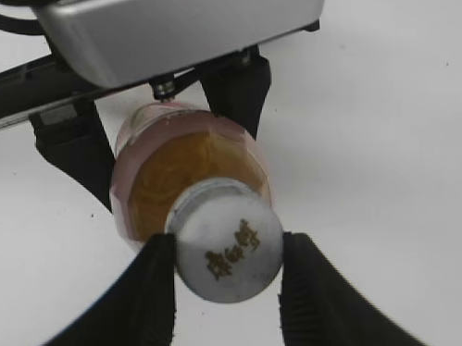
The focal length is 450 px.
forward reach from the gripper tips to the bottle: 1.2 cm
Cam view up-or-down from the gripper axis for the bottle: up
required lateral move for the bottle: left
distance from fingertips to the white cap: 2.8 cm
